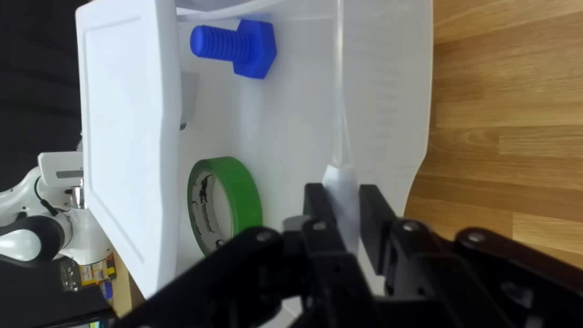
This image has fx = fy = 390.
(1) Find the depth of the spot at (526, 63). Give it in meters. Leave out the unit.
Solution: 0.348
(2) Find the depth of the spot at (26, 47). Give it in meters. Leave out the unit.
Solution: 1.724
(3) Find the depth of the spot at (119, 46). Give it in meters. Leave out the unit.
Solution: 0.384
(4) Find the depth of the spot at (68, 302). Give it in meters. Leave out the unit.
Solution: 1.913
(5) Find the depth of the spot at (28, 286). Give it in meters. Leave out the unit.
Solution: 1.788
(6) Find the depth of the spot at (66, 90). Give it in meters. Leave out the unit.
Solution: 1.823
